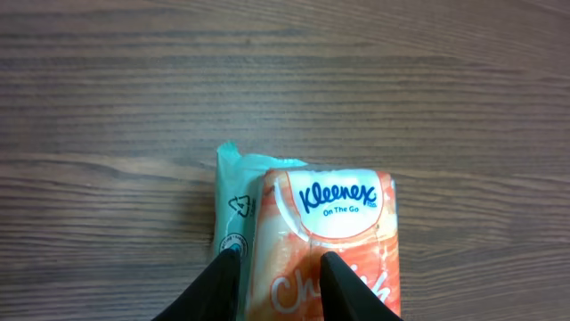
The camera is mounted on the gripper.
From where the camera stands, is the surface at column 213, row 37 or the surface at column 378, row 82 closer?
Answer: The surface at column 213, row 37.
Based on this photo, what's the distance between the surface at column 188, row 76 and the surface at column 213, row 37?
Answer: 3.9 cm.
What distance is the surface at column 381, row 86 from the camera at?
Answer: 26.9 cm.
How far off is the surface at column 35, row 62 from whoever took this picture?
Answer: 19.4 cm.
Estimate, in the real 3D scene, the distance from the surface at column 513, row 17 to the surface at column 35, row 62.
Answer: 46.8 cm.
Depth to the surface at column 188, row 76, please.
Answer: 22.1 cm.
